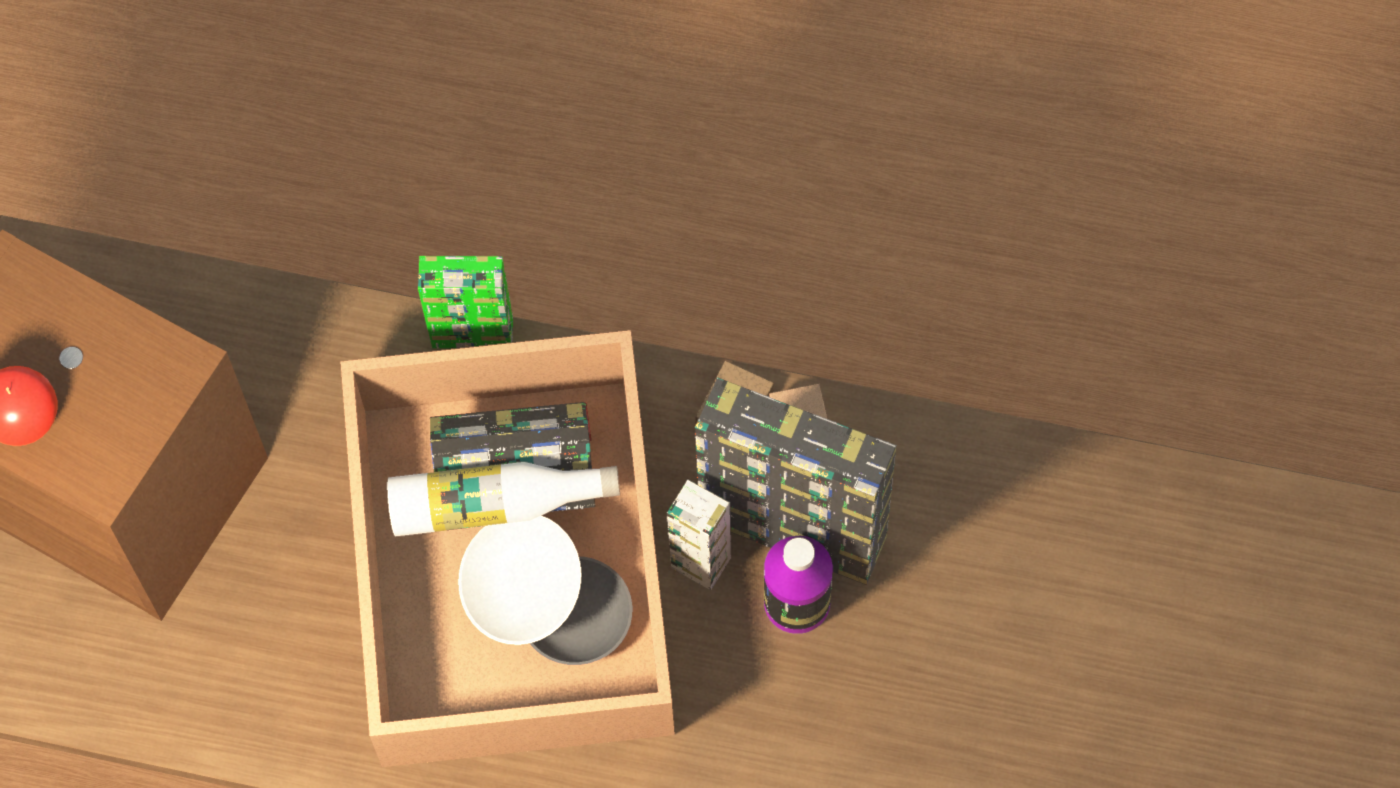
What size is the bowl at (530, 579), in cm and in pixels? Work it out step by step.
Actual span ≈ 12.9 cm
Edge pixels: (459, 593), (580, 571)
Span in the image = √((580 − 459)² + (593 − 571)²) = 123 px
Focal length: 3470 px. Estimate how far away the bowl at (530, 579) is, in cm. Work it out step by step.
Depth = focal length × actual span / span in the image = 3470 × 12.9 / 123 = 363.9 cm
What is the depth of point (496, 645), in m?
3.580
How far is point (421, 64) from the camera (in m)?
4.676
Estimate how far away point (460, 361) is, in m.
3.573
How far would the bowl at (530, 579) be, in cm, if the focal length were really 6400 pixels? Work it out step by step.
Depth = focal length × actual span / span in the image = 6400 × 12.9 / 123 = 671.2 cm
